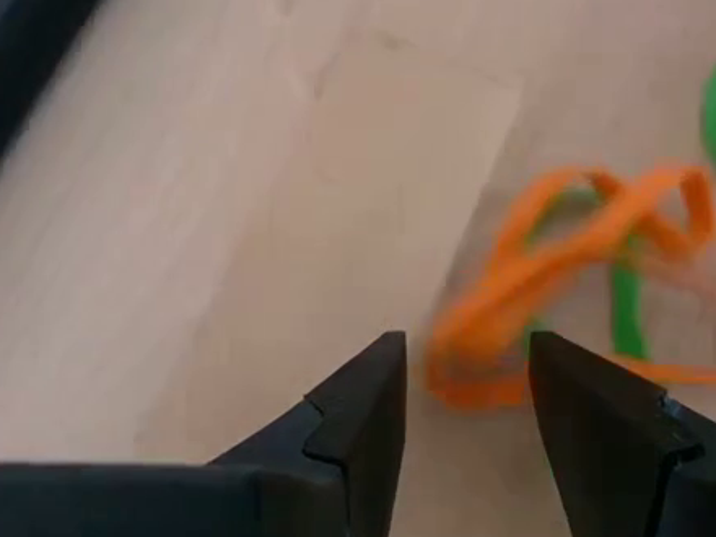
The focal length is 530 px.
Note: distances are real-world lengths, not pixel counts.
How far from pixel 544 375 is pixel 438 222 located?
0.142ft

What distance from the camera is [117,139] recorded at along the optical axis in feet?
0.454

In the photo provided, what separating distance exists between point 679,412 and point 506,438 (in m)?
0.048

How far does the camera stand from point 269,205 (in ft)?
0.421

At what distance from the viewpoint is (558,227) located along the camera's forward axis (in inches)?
4.58

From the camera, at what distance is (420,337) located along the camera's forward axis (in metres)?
0.116

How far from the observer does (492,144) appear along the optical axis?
4.84 inches

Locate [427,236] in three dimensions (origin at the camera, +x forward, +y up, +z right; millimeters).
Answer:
(121, 7, 16)

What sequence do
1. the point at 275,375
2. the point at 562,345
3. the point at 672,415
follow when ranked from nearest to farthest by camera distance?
the point at 672,415, the point at 562,345, the point at 275,375

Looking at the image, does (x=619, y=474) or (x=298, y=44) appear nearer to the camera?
(x=619, y=474)

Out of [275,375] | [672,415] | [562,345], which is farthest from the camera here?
[275,375]

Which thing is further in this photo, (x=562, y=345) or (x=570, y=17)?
(x=570, y=17)

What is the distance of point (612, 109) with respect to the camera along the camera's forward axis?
12.0 cm

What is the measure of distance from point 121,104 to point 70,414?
0.075m

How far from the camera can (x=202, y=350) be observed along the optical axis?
4.87 inches

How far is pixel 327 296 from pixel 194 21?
81mm

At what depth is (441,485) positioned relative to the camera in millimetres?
109

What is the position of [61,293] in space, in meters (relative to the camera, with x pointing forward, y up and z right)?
(0.132, -0.006, -0.069)

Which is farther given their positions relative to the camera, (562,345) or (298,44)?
(298,44)

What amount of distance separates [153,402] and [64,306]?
0.105 feet

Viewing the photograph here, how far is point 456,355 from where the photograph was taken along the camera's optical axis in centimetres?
11.2

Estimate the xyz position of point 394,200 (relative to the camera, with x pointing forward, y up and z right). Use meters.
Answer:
(0.124, 0.016, 0.009)

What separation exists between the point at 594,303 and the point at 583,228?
1.7cm
